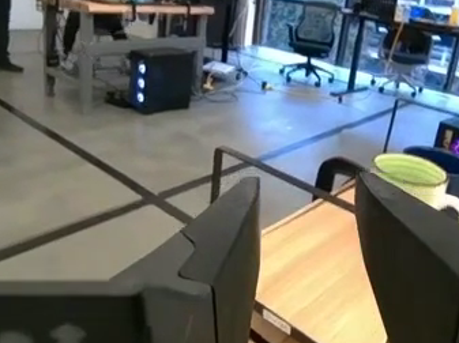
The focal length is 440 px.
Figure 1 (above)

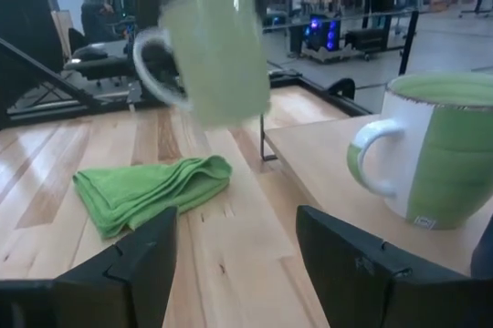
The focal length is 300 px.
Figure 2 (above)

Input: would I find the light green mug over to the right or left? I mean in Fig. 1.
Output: Right
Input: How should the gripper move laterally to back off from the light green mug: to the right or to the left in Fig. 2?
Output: Left
